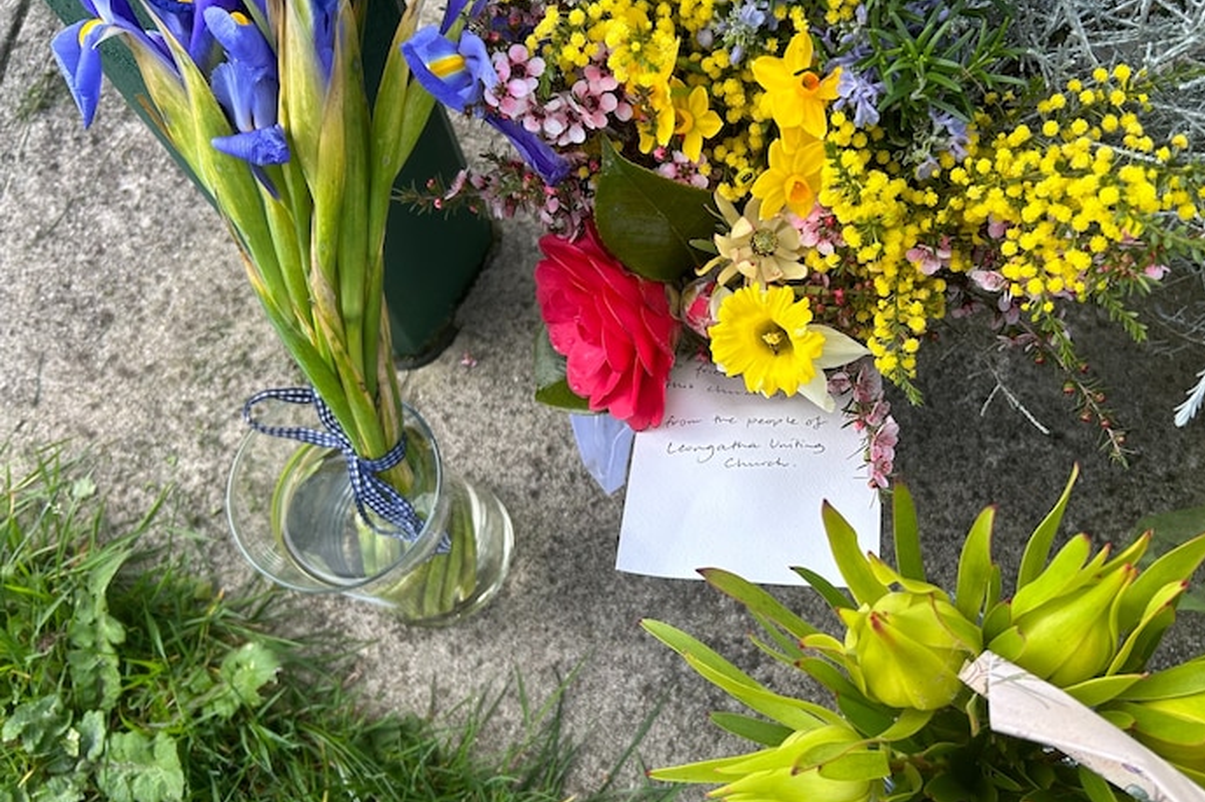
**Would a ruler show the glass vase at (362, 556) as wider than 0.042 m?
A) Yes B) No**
A) Yes

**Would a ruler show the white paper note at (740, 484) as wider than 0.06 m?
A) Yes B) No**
A) Yes

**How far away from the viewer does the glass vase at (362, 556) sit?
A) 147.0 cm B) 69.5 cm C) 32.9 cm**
B) 69.5 cm

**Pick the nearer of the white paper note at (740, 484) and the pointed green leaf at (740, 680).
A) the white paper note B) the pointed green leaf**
B) the pointed green leaf

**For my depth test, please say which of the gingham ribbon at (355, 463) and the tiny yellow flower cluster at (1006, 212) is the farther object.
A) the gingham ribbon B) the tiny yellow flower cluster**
A) the gingham ribbon

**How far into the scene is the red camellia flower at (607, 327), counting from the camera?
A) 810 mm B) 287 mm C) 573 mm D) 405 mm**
C) 573 mm

